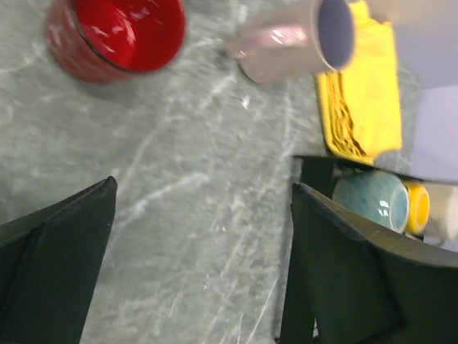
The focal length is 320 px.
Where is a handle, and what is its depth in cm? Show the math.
Pixel: (274, 37)
Edge pixels: (228, 49), (304, 32)
Size in pixels = sqrt((304 - 228)**2 + (49 - 32)**2) = 78 px
Physical size ~ 8.0 cm
Depth = focal length * physical size / size in pixels = 320 * 8.0 / 78 = 32.8 cm
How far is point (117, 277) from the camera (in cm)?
30.9
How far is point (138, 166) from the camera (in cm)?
32.0
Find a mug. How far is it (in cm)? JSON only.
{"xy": [116, 19], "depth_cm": 28.8}
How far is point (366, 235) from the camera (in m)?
0.084
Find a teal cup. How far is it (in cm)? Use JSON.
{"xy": [375, 195], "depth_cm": 45.7}
